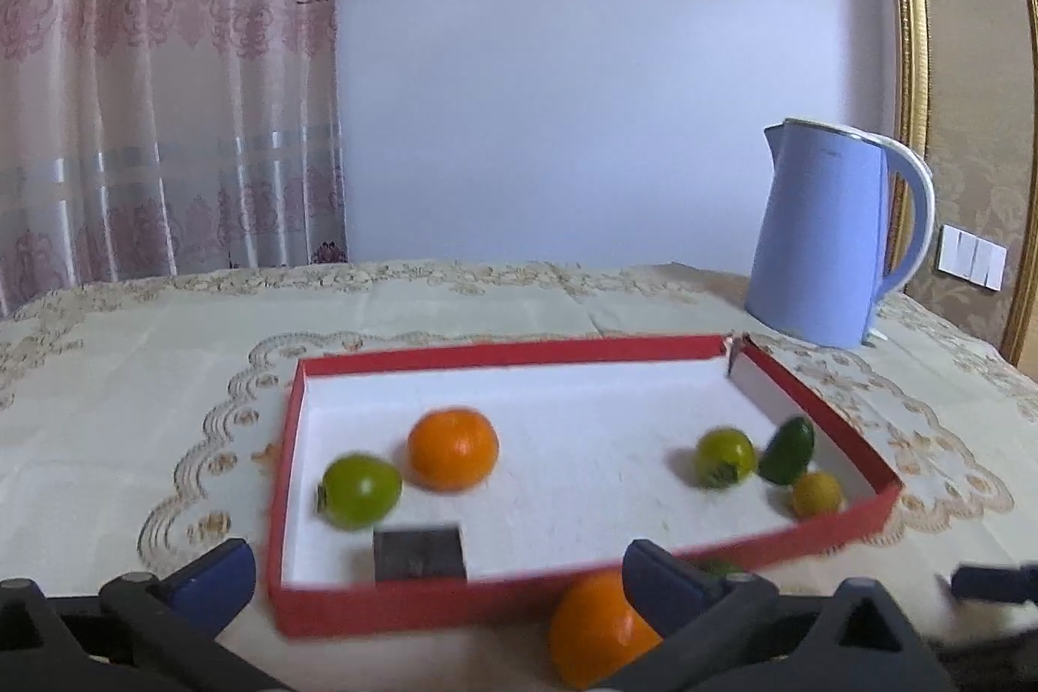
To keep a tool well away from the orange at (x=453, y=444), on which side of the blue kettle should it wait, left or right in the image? right
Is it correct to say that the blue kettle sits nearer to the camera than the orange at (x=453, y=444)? no
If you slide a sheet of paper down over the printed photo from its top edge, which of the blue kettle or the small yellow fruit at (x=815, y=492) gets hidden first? the blue kettle
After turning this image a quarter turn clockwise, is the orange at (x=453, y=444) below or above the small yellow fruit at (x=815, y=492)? above
